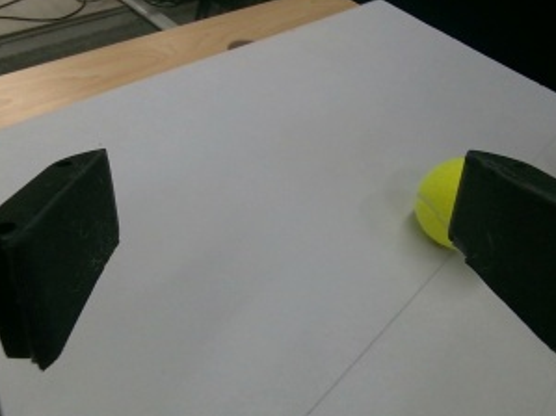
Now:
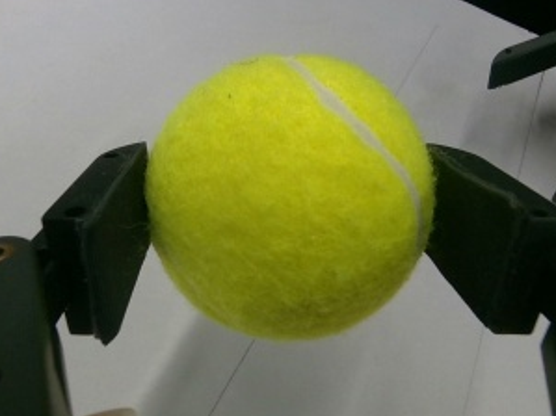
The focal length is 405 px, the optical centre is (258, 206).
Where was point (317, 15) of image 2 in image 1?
[471, 105]
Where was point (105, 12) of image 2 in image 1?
[337, 85]
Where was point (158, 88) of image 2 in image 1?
[371, 132]
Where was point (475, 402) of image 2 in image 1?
out of view
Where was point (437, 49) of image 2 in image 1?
out of view
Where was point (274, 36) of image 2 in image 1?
[442, 114]
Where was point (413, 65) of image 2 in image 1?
[542, 148]
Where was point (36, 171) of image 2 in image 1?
[308, 162]
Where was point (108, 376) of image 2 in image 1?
[352, 267]
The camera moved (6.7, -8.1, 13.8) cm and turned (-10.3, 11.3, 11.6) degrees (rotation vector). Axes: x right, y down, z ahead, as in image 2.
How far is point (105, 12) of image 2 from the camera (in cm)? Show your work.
Match in image 1: (337, 85)
Lens distortion: small
With the camera's turn undone = (337, 85) rotated by (10.3, -11.3, -11.6) degrees = (224, -4)
Disparity in x = 224 − 105 = 119 px
Pixels from centre = 224 − 258 = -34 px
Depth = (focal length × move right − pixels from centre × move ahead) ÷ disparity = (405 × 6.7 − (-34) × 13.8) ÷ 119 = (2713.5 − (-469.2)) ÷ 119 = 3182.7 ÷ 119 = 26.7 cm
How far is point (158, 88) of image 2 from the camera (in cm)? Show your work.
Match in image 1: (371, 132)
Lens distortion: small
With the camera's turn undone = (371, 132) rotated by (10.3, -11.3, -11.6) degrees = (268, 43)
Disparity in x = 268 − 158 = 110 px
Pixels from centre = 268 − 258 = 10 px
Depth = (focal length × move right − pixels from centre × move ahead) ÷ disparity = (405 × 6.7 − 10 × 13.8) ÷ 110 = (2713.5 − 138) ÷ 110 = 2575.5 ÷ 110 = 23.4 cm
